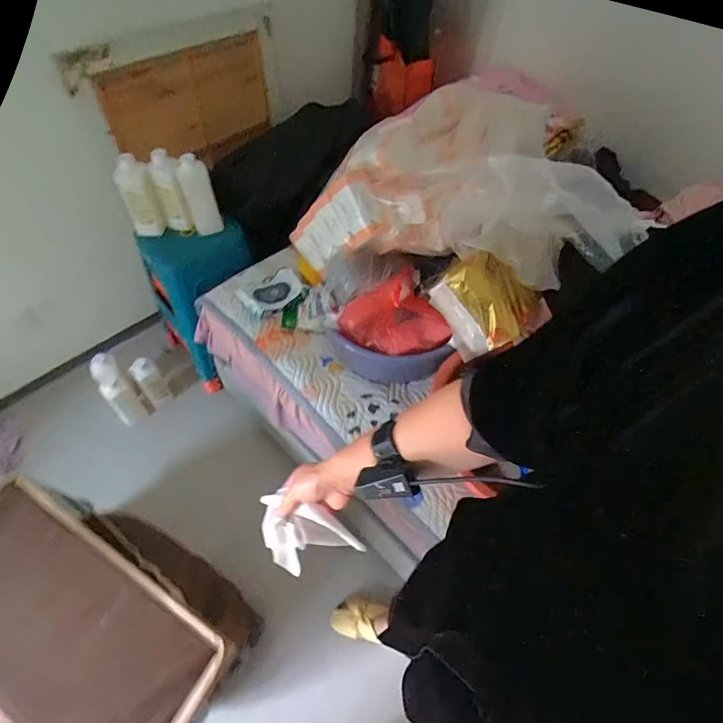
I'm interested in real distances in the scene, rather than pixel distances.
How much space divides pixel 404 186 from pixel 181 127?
108.1 centimetres

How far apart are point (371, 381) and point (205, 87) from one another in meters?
1.18

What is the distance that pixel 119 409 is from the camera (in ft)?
4.79

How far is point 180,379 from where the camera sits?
5.284 feet

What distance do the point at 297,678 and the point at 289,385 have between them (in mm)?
790

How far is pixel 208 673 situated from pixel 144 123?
71.39 inches

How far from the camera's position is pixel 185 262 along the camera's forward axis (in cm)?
137.8

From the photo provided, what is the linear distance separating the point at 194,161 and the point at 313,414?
76.9 centimetres

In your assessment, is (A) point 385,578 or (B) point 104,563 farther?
(A) point 385,578

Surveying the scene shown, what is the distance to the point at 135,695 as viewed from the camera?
0.62 metres

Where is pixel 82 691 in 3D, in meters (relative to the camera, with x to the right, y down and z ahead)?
(-0.395, 0.467, 0.603)

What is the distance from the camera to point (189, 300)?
1436 millimetres

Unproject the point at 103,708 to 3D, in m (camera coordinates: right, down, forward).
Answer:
(-0.363, 0.490, 0.600)

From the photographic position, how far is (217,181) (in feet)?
4.12

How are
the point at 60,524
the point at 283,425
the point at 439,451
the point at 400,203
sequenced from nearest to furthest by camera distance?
the point at 439,451
the point at 60,524
the point at 400,203
the point at 283,425

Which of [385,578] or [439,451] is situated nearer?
[439,451]

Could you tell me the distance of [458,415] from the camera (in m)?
0.43

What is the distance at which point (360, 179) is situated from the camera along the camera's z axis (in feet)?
3.46

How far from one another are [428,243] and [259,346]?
1.762ft

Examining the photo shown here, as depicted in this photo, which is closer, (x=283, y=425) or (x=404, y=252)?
(x=404, y=252)

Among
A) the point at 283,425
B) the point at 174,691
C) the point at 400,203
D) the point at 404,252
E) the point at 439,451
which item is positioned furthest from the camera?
the point at 283,425

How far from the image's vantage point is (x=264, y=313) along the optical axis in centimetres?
121.7

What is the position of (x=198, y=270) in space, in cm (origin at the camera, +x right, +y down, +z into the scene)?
(-53.4, -30.0, 139.8)
